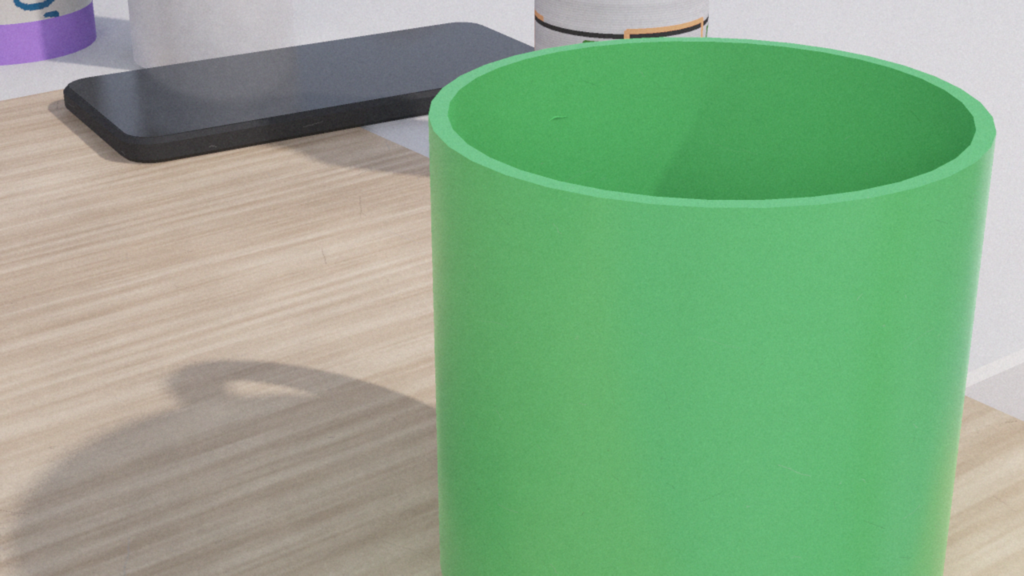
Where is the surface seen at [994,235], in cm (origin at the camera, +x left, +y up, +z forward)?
(-12.9, 1.4, 43.3)

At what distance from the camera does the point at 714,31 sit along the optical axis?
63.0 centimetres

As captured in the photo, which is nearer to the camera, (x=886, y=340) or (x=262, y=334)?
(x=886, y=340)

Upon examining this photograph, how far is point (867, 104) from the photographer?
0.935 ft

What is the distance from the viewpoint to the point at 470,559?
26.5 cm

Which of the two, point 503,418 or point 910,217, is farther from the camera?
point 503,418

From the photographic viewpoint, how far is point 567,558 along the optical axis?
0.810 feet

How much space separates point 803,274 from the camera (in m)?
0.222

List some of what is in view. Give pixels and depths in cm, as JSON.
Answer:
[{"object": "phone", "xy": [281, 91], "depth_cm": 52.9}]

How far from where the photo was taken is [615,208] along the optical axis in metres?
0.221

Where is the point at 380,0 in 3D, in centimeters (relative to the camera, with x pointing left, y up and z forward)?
(5.5, 12.1, 67.9)

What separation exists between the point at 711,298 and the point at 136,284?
21.9 cm

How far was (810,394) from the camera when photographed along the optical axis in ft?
0.754

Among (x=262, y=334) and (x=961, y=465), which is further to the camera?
(x=262, y=334)

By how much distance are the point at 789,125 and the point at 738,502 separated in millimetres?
88

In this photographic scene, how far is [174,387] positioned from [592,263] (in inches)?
6.12

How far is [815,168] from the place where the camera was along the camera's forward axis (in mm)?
297

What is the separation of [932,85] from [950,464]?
0.207ft
